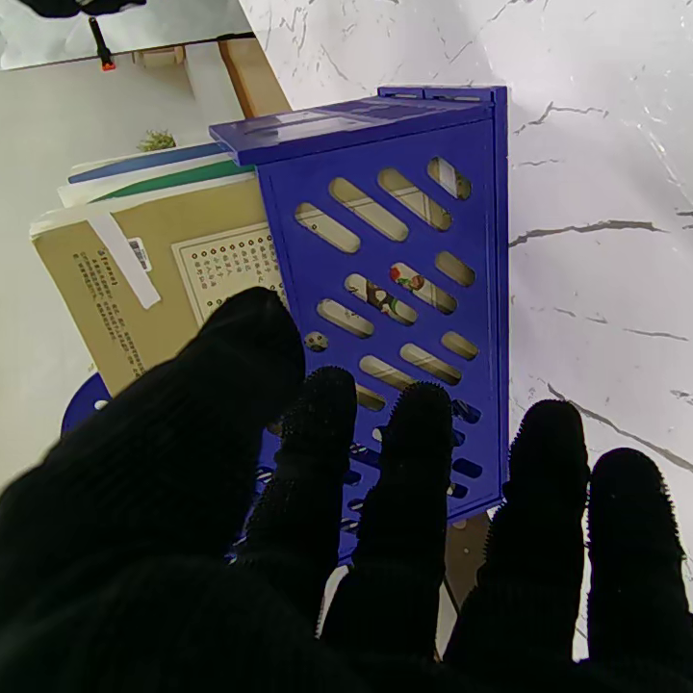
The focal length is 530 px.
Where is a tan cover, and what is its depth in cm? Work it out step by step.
Pixel: (174, 269)
Edge pixels: (68, 311), (263, 208)
Size in pixels = √((263 - 68)² + (311 - 208)²) = 221 px
Real size ≈ 9.6 cm
Depth = focal length × real size / size in pixels = 530 × 9.6 / 221 = 23.0 cm
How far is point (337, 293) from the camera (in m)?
0.26
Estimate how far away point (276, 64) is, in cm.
70.1
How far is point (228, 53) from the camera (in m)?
1.08
